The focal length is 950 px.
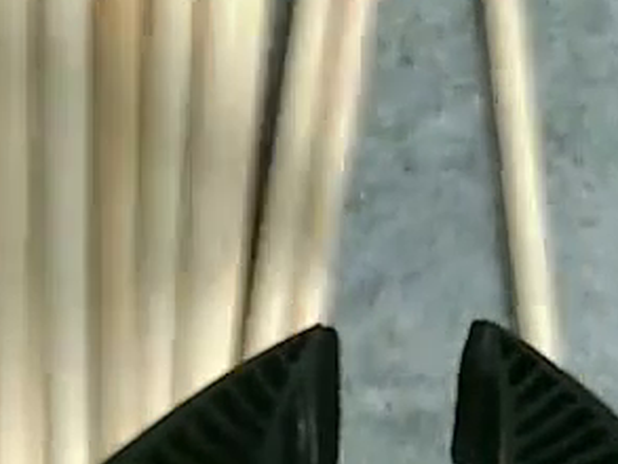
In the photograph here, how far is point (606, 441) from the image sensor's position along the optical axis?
0.101 metres

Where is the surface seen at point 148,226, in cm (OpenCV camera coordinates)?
(-2.3, -0.1, 14.3)

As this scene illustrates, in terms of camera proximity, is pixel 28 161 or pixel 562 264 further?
pixel 562 264

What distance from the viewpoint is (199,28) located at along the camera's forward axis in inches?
5.56

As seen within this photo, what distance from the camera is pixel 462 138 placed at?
155 millimetres

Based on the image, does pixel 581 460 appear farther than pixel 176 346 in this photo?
No

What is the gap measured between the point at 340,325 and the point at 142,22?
0.185ft

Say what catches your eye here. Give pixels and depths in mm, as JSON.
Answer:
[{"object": "single stick", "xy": [507, 68], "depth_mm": 153}]

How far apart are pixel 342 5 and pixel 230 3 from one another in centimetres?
1.7

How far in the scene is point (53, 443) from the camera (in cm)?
14.2

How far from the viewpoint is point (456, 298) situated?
157 mm

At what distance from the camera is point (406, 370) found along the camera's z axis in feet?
0.515

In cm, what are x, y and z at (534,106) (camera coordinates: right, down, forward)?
(3.8, -2.1, 15.6)

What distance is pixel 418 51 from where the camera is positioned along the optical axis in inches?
6.02

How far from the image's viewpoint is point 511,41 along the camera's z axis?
0.499 feet

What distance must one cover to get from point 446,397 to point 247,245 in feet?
0.138

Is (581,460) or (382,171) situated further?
(382,171)

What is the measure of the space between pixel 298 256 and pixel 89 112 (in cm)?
3.8
